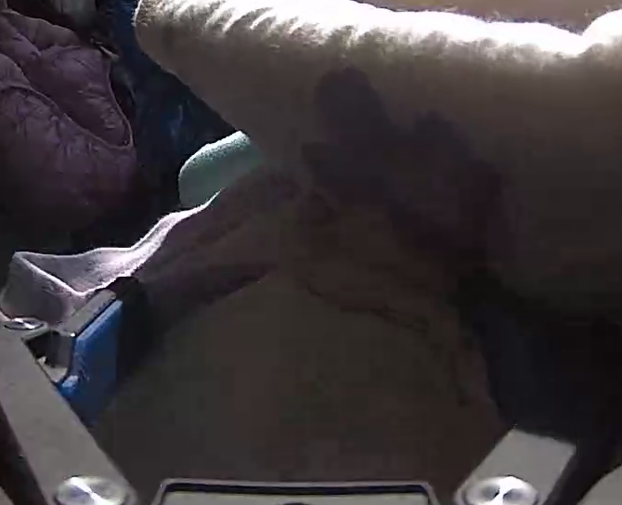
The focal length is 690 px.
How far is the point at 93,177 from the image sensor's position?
31.89 inches

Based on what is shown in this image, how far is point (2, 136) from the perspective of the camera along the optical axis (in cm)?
75.0

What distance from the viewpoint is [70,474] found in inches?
2.77

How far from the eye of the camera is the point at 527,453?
0.248 feet

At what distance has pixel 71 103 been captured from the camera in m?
0.825

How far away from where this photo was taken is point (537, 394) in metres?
0.087

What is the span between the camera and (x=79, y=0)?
1.021 meters

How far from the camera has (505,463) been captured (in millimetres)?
75
